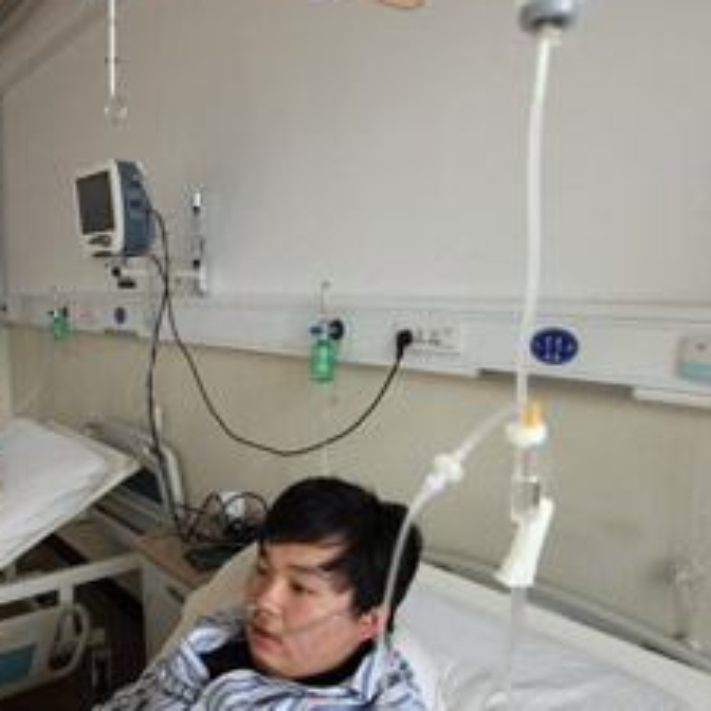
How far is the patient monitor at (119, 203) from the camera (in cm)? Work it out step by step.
Endpoints: (114, 159), (114, 258)
Physical size: about 34.4 cm
Size in pixels = 258 - 159 = 99 px
Focal length: about 640 px
Distance = focal length * physical size / size in pixels = 640 * 34.4 / 99 = 222.4 cm
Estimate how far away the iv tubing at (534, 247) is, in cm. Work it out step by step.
Endpoints: (546, 27), (519, 417)
Physical size: about 29.6 cm
Size in pixels = sqrt((546 - 519)^2 + (417 - 27)^2) = 391 px
Distance = focal length * physical size / size in pixels = 640 * 29.6 / 391 = 48.5 cm
